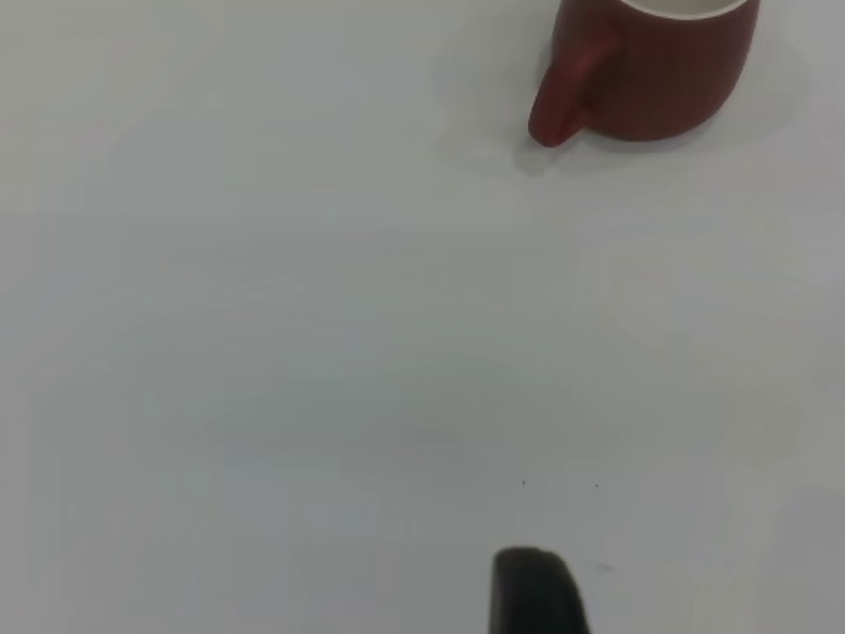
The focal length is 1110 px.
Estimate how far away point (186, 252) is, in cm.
53.8
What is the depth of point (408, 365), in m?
0.51
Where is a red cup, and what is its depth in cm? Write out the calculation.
Pixel: (651, 73)
Opposite edges: (559, 10), (743, 61)
Size in pixels = √((743 - 559)² + (61 - 10)²) = 191 px
Actual size ≈ 8.9 cm
Depth = focal length · actual size / size in pixels = 1110 · 8.9 / 191 = 51.7 cm
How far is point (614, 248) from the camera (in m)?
0.54
